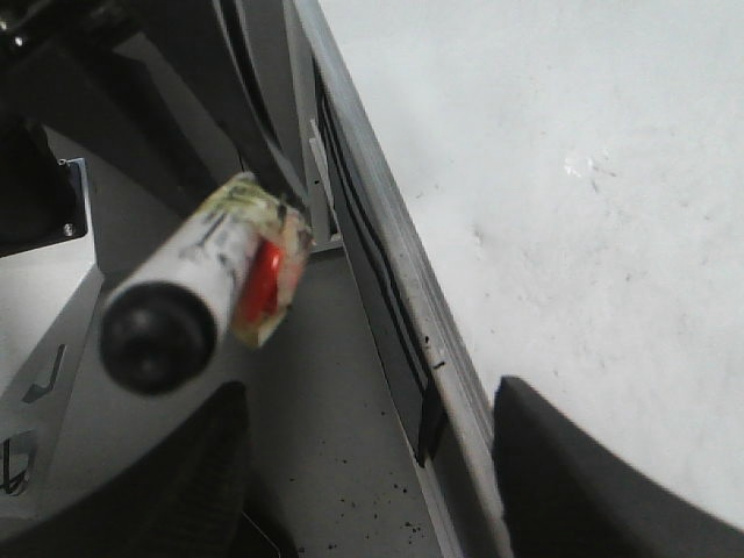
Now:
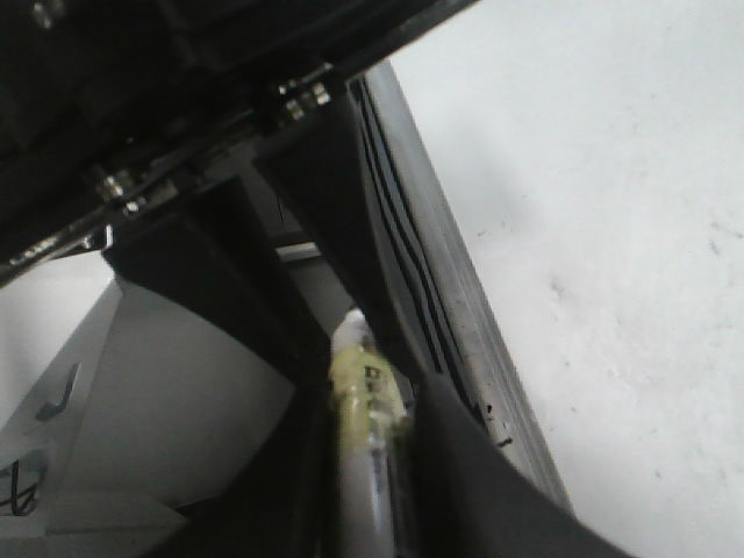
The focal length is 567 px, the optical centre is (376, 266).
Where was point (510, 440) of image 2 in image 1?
[443, 362]
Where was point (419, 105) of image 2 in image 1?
[365, 90]
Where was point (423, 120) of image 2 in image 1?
[369, 103]
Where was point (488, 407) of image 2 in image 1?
[426, 338]
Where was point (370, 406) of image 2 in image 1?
moved
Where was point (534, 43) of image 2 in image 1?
[457, 30]
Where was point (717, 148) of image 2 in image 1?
[597, 106]
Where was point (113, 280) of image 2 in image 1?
[94, 264]
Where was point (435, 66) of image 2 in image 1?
[378, 56]
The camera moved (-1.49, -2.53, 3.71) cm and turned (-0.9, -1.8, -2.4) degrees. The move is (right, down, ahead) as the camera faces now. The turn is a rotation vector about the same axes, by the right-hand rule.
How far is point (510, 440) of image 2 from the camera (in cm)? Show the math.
Match in image 1: (443, 362)
Lens distortion: small
Without the rotation = (443, 362) rotated by (0.9, 1.8, 2.4) degrees = (457, 356)
Shift in y = 356 - 440 = -84 px
Pixels from centre = 356 - 266 = 90 px
Depth = (focal length · move down - pixels from centre · move ahead) / shift = (567 · (-2.53) - 90 · 3.71) / (-84) = (-1434.51 - 333.9) / (-84) = -1768.41 / (-84) = 21.1 cm
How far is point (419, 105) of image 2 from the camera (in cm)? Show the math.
Match in image 1: (365, 90)
Lens distortion: small
Without the rotation = (365, 90) rotated by (0.9, 1.8, 2.4) degrees = (390, 80)
Shift in x = 390 - 419 = -29 px
Pixels from centre = 390 - 376 = 14 px
Depth = (focal length · move right - pixels from centre · move ahead) / shift = (567 · (-1.49) - 14 · 3.71) / (-29) = (-844.83 - 51.94) / (-29) = -896.77 / (-29) = 30.9 cm
